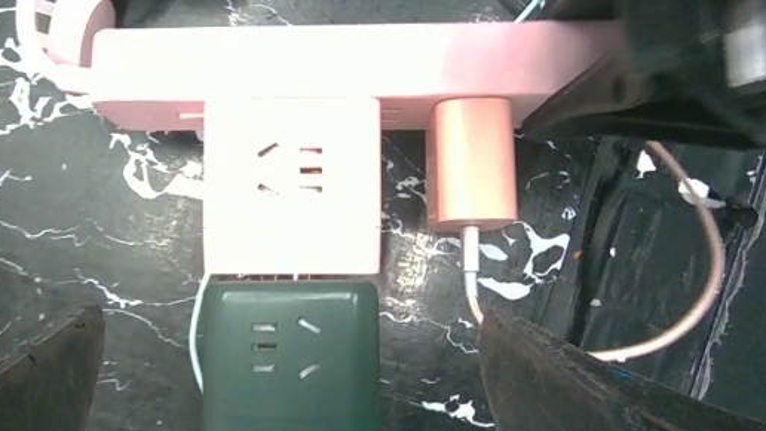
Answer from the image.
1. Determine the axial distance between the fingertips and the green cube. Reply in plain English.
0.034 metres or so.
